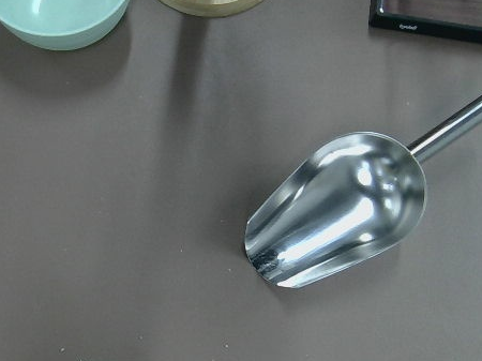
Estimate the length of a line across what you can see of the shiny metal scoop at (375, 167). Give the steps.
Actual size ≈ 8.9 cm
Edge pixels: (358, 132), (408, 232)
Size in pixels = √((408 - 358)² + (232 - 132)²) = 112 px
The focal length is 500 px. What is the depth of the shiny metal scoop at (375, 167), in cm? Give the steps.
Depth = focal length · actual size / size in pixels = 500 · 8.9 / 112 = 39.7 cm
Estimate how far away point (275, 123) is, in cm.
44.4
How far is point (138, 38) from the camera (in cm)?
46.3
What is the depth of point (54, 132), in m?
0.444
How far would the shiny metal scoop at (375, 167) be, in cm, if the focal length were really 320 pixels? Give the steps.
Depth = focal length · actual size / size in pixels = 320 · 8.9 / 112 = 25.4 cm
